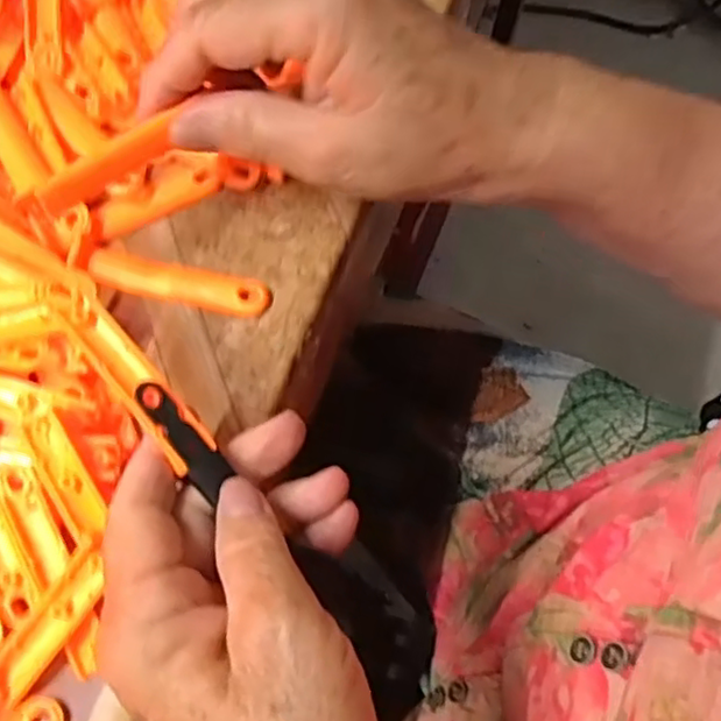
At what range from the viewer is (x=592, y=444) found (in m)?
0.430

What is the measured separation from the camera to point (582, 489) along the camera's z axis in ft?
1.343

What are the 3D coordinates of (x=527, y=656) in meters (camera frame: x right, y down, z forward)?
(0.066, 0.118, 0.294)

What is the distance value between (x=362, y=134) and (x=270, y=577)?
14.2 cm

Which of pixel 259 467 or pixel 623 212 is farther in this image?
pixel 623 212

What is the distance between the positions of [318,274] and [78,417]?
107 mm

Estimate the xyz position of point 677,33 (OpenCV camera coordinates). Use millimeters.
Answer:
(551, -562, 1464)

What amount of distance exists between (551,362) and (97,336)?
300 mm

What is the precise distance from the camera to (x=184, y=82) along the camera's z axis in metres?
0.268

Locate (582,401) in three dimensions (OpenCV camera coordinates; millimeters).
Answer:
(127, 25, 448)

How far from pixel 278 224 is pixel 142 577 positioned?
161 millimetres

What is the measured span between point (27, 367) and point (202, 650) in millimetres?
128

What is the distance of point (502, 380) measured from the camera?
45.0cm

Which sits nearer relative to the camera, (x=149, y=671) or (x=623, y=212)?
(x=149, y=671)

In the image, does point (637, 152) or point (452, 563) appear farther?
point (452, 563)

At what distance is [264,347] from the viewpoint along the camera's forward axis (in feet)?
0.961

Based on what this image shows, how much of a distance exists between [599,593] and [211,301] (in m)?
0.191

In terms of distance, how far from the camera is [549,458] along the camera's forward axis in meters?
0.426

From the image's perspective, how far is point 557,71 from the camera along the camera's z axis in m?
0.280

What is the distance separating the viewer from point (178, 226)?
31.3cm

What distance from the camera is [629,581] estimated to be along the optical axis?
0.289m

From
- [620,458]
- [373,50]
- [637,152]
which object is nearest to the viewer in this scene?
[373,50]

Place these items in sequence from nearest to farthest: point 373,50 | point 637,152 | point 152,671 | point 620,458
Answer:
point 152,671 → point 373,50 → point 637,152 → point 620,458
